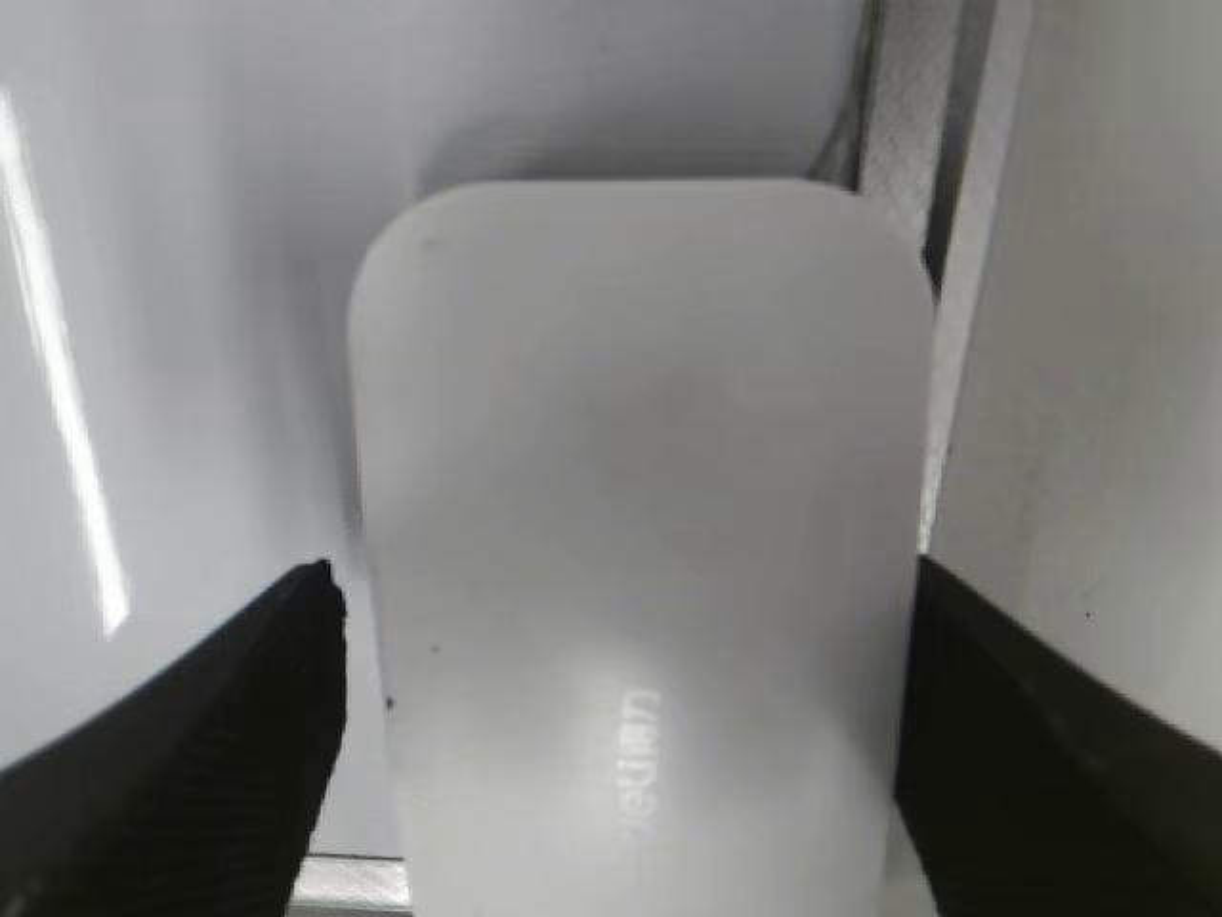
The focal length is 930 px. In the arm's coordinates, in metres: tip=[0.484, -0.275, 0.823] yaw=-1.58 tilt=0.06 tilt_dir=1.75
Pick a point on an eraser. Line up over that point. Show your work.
Eraser: pixel (631, 516)
Where the gripper would land: (606, 620)
Error right in the picture ~ 0.003 m
Error up in the picture ~ 0.022 m
Picture right, in the arm's axes = (cos(yaw), sin(yaw)) = (cos(-1.58), sin(-1.58)) = (-0.009, -1.000)
Picture up, in the arm's axes = (-sin(yaw), cos(yaw)) = (1.000, -0.009)
Move = error right * picture right + error up * picture up = 0.003 * (-0.009, -1.000) + 0.022 * (1.000, -0.009) = (0.022, -0.003) m
Goal = tip + move = (0.484, -0.275) + (0.022, -0.003) = (0.506, -0.278) m
Length of the move = sqrt(0.022**2 + (-0.003)**2) = 0.022 m
Lined up before moving (within 0.02 m)? 0.022 >= 0.02, so no
